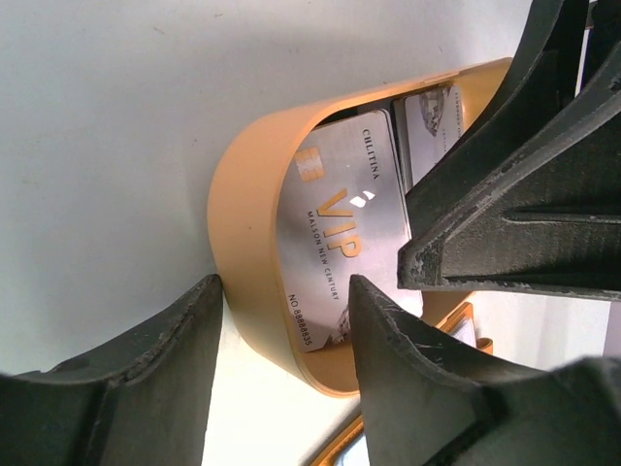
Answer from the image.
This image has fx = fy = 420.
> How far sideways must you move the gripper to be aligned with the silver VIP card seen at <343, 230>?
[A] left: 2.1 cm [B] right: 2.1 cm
[B] right: 2.1 cm
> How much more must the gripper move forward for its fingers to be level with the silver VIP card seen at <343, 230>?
1.8 cm
